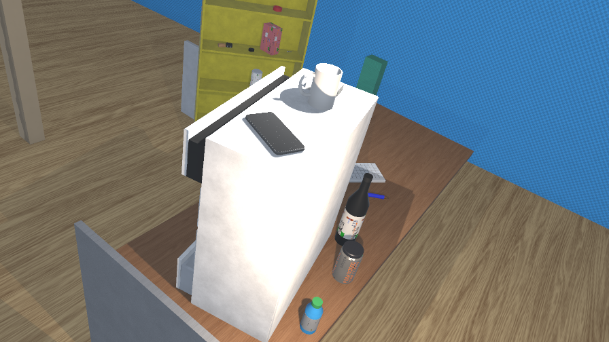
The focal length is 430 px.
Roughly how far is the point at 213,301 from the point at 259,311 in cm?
15.1

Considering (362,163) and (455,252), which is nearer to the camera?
(362,163)

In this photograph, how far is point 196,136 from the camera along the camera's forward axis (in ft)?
3.15

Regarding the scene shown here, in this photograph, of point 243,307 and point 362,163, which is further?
point 362,163

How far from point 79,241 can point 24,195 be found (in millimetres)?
1418

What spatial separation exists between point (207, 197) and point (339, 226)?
0.66 meters

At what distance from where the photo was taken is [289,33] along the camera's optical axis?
2617 millimetres

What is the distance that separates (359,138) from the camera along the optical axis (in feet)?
4.03

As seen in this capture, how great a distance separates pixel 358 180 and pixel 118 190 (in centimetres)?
143.3

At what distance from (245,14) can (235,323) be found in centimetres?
187.1

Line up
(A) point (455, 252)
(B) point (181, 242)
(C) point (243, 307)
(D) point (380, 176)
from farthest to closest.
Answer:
(A) point (455, 252) → (D) point (380, 176) → (B) point (181, 242) → (C) point (243, 307)

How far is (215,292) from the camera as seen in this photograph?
115.8 cm

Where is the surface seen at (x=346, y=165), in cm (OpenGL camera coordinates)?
(12.1, 1.6, -121.6)

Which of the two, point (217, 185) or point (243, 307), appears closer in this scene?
point (217, 185)

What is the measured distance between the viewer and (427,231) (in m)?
2.75

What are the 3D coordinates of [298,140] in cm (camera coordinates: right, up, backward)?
(-1.3, 6.9, -95.6)

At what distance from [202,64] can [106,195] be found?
3.123 feet

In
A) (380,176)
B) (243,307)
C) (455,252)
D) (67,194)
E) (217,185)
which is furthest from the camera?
(455,252)

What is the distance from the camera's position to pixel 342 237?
5.003 ft

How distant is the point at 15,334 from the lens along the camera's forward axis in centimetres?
170.0

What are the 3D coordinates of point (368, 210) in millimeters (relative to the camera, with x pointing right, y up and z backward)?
(261, -162, -1742)

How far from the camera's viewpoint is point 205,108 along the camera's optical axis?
2.81 meters

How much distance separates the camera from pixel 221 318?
1.21m
